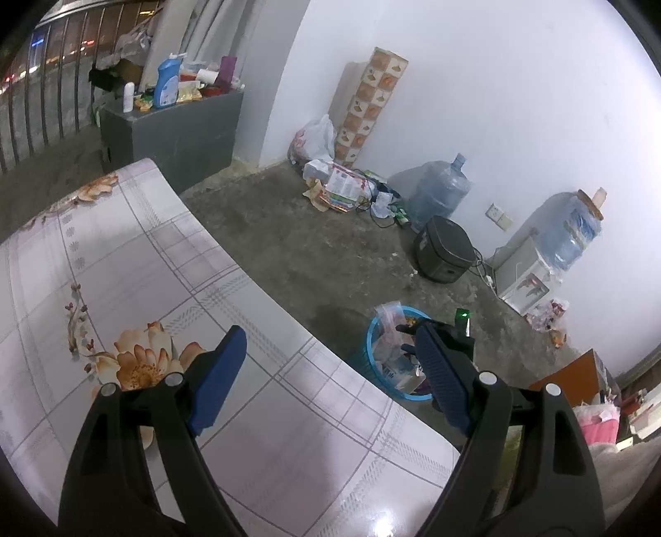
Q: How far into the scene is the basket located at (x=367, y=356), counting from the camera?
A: 51.8 cm, roughly.
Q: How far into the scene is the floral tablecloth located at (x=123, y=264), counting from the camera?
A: 18.4 cm, roughly.
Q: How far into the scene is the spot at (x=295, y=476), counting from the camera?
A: 13.3 cm, roughly.
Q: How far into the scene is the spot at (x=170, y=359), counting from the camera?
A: 15.7 cm, roughly.
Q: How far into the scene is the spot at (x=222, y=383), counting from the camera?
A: 8.2 cm, roughly.
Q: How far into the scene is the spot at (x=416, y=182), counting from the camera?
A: 141.1 cm, roughly.
